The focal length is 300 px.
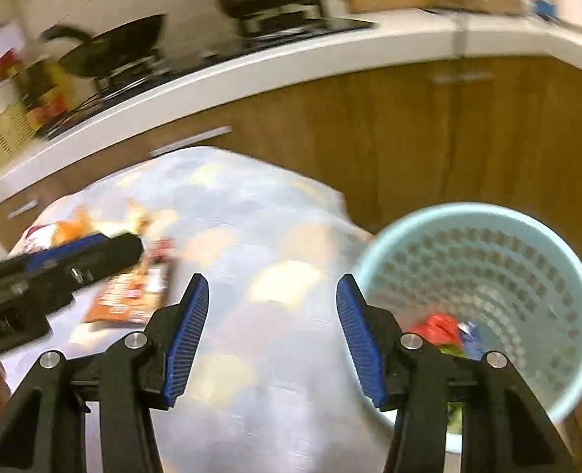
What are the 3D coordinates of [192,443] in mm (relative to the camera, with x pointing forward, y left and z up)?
(158, 61, -138)

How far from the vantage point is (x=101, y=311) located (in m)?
0.241

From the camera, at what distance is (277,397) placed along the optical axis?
176mm

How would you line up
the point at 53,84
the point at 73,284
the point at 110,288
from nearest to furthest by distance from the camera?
the point at 73,284 → the point at 110,288 → the point at 53,84

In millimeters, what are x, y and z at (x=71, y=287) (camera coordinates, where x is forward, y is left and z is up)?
(99, 89, -23)

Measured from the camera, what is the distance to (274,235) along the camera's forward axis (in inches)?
10.86

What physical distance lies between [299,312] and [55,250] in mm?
173

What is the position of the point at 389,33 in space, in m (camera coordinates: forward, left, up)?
(0.374, -0.157, 0.308)

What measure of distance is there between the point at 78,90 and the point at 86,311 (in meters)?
1.031

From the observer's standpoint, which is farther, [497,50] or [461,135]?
[461,135]

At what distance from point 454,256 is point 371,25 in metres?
0.410

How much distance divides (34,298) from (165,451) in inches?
5.87

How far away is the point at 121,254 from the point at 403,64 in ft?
1.590

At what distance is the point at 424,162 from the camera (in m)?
0.549

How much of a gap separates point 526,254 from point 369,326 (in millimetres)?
325

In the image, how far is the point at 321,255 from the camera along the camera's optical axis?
0.250 m

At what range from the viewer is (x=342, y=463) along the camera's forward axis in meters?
0.159

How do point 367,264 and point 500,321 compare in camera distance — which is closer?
point 367,264

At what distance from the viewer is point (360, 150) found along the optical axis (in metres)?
0.520

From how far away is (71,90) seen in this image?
82.4 centimetres

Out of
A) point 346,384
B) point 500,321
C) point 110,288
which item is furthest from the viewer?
point 500,321

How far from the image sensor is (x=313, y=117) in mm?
470
